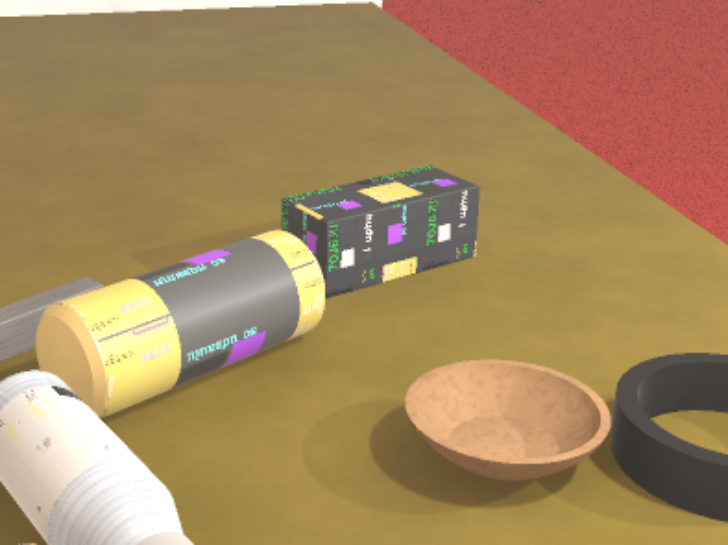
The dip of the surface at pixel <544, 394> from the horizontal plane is 49 deg.
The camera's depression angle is 24 deg.
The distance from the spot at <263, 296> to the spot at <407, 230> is 0.13 metres.
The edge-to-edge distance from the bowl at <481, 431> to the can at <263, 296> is 0.08 metres.
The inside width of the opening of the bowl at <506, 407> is 0.07 metres.
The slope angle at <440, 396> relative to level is 49 deg.
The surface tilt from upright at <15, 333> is 0 deg.
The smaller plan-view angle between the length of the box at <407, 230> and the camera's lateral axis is 37 deg.
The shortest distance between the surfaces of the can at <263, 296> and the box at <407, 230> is 0.04 metres.
